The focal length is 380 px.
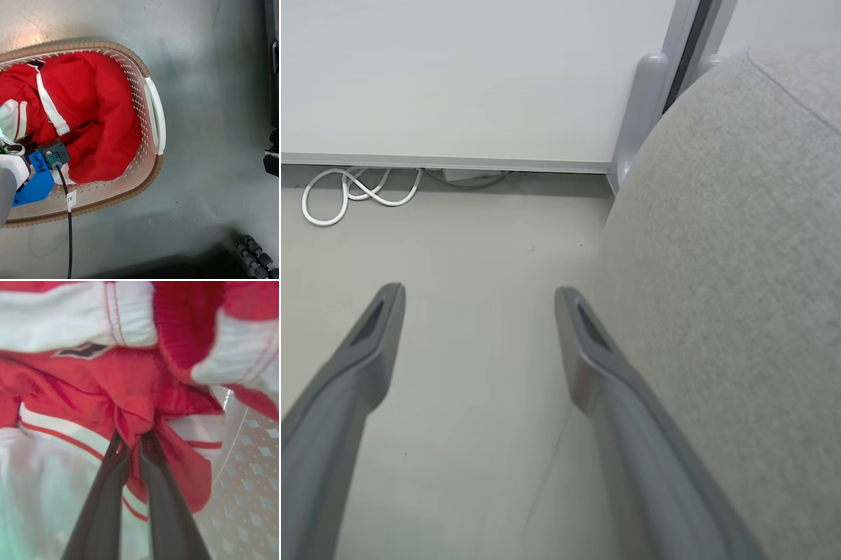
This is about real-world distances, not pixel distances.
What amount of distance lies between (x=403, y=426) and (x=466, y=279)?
22.1 cm

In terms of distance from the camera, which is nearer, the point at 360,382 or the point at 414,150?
the point at 360,382

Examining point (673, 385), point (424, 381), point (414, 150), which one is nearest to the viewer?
point (673, 385)

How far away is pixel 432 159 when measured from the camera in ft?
1.927

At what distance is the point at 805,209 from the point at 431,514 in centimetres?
36.4

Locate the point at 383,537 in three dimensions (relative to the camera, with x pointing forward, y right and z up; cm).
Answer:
(30.9, -15.6, -23.0)

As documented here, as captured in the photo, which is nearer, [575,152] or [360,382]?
[360,382]

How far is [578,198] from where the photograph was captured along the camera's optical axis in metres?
0.692

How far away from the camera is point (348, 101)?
50.0 centimetres

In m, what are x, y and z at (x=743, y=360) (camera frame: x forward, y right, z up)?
(0.159, 0.068, -0.031)

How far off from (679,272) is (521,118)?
437 mm

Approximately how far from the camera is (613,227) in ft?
1.082

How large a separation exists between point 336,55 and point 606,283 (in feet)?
1.548

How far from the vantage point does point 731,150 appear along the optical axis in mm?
202

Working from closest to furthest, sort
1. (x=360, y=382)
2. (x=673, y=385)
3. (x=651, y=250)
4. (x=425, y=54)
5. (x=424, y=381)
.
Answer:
(x=360, y=382), (x=673, y=385), (x=651, y=250), (x=424, y=381), (x=425, y=54)

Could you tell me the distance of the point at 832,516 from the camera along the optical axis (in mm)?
116

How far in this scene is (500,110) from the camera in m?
0.546

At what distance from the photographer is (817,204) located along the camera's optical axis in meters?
0.154

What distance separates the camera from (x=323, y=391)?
2.53 inches

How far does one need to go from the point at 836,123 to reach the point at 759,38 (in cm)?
45.5

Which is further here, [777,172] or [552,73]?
[552,73]

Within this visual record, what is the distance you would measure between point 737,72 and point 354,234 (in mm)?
529

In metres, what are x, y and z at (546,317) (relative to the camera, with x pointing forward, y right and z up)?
(0.507, -0.021, -0.050)
